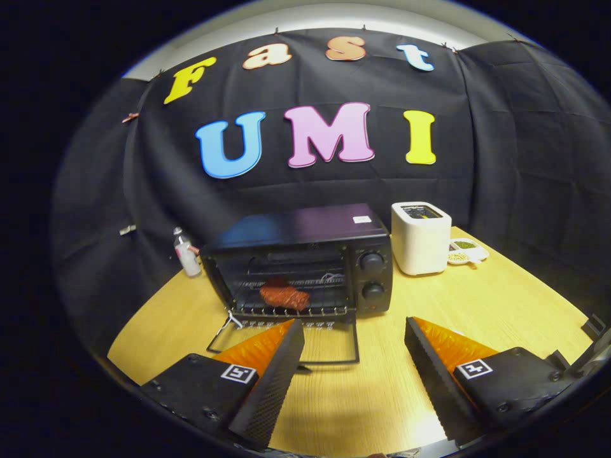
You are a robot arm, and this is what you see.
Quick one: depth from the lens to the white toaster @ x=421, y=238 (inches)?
16.2 in.
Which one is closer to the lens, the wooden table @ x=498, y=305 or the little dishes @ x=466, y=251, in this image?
The wooden table.
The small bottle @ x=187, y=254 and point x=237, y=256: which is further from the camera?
The small bottle @ x=187, y=254.
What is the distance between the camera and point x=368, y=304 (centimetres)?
32.7 cm.
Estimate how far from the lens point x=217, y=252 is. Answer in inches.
13.2 in.
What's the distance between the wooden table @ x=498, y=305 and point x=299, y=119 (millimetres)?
969 mm.
